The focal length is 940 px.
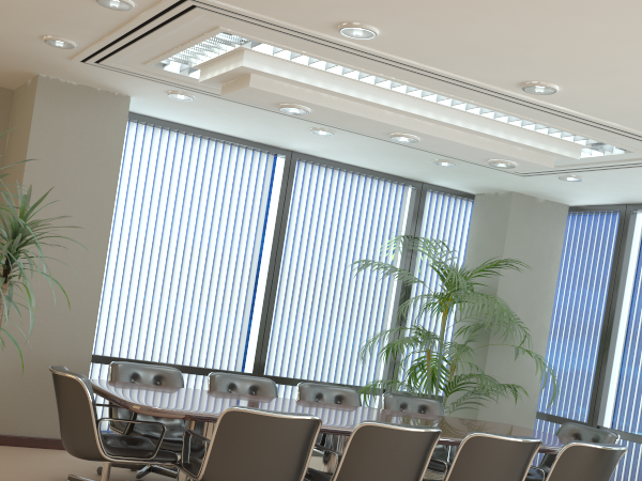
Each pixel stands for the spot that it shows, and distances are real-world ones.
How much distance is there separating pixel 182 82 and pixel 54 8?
157cm

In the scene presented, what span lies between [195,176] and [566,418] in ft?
15.2

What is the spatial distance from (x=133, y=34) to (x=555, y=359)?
252 inches

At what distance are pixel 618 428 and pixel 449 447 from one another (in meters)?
2.85

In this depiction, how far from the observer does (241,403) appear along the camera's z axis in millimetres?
6525

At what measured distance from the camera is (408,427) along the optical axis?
18.9ft

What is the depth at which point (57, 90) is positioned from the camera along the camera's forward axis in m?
7.70

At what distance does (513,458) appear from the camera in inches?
244

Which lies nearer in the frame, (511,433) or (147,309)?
(511,433)

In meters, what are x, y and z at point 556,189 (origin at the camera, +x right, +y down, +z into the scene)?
(2.32, -0.49, 9.63)

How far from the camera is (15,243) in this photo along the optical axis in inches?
149

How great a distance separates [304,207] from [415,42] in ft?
14.4

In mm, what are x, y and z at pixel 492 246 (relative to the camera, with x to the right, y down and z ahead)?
(1809, 74, 10216)

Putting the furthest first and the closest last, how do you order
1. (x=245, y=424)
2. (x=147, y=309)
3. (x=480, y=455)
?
(x=147, y=309)
(x=480, y=455)
(x=245, y=424)

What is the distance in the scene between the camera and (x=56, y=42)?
6.44 meters

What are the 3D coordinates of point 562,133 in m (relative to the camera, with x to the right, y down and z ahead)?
(1.80, -0.80, 7.37)

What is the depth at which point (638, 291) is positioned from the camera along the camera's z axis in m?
9.71

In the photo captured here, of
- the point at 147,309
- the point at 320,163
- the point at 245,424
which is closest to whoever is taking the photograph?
the point at 245,424

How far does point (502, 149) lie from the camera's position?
733 cm

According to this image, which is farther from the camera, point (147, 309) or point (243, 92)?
point (147, 309)

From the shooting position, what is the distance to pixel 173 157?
29.7 feet

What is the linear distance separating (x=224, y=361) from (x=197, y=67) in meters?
3.51

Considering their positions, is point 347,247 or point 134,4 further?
point 347,247
